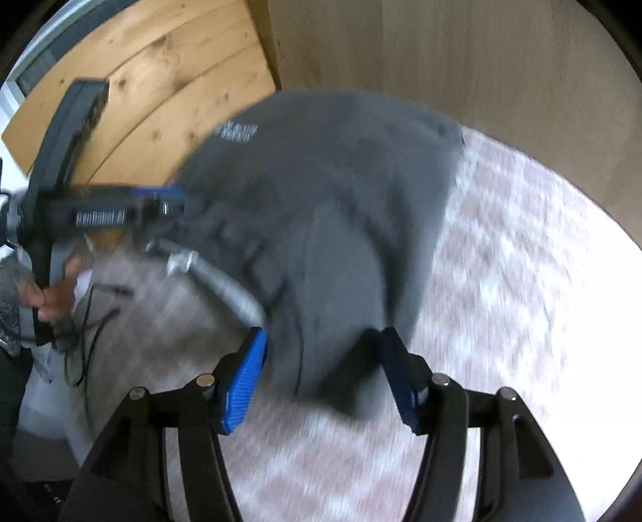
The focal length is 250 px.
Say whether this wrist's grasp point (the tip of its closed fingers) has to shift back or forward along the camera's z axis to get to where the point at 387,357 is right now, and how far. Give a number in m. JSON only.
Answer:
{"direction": "back", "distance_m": 0.030}

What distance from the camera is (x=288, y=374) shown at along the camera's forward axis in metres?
0.12

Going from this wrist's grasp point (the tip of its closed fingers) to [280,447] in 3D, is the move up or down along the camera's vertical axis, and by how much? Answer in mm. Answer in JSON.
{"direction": "down", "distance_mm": 73}

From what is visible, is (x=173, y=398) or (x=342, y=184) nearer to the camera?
(x=173, y=398)

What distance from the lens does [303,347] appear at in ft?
0.38

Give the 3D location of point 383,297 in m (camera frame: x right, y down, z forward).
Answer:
(0.032, 0.016, 0.123)

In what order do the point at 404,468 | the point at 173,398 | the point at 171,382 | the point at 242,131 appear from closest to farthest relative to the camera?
1. the point at 173,398
2. the point at 404,468
3. the point at 171,382
4. the point at 242,131

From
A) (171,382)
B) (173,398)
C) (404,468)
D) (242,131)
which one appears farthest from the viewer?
(242,131)

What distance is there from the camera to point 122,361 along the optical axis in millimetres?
169

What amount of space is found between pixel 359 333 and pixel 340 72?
0.30m

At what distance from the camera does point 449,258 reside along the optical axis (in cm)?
14.6

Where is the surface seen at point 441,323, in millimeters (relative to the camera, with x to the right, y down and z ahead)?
(71, 34, 130)

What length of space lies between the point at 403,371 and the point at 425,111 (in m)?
0.20

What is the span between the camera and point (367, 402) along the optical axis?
4.40 inches

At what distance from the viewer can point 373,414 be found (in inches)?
4.49

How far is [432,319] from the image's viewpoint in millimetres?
133

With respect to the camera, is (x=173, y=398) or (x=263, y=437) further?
(x=263, y=437)

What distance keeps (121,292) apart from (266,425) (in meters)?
0.21

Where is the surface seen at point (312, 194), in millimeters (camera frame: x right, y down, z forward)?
(-5, -43, 147)

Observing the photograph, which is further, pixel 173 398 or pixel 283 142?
pixel 283 142

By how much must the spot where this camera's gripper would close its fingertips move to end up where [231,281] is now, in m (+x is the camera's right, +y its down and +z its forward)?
(-0.053, -0.027, 0.010)

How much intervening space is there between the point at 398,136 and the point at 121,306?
12.04 inches

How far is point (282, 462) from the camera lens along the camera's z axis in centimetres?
11.3

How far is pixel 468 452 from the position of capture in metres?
0.09

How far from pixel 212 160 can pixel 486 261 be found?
0.816ft

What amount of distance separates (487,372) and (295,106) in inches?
10.85

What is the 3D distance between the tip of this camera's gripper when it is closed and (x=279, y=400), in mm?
52
